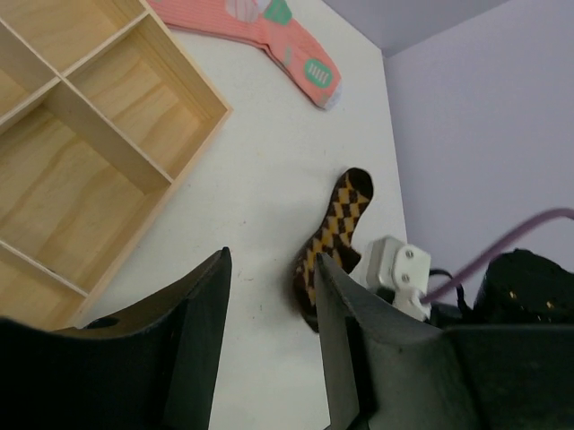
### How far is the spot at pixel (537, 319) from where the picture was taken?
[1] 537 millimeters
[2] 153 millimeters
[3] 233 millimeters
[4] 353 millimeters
[3] 233 millimeters

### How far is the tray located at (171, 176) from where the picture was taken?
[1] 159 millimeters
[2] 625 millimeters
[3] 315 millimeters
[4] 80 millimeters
[3] 315 millimeters

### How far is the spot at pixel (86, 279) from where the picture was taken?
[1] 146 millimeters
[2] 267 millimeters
[2] 267 millimeters

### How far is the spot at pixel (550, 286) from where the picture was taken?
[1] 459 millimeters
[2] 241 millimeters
[2] 241 millimeters

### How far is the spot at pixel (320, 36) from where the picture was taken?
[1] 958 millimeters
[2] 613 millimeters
[2] 613 millimeters

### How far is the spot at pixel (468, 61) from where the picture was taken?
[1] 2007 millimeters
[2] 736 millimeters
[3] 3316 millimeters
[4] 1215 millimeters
[2] 736 millimeters

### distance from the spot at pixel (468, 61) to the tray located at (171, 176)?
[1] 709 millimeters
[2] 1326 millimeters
[1] 709 millimeters

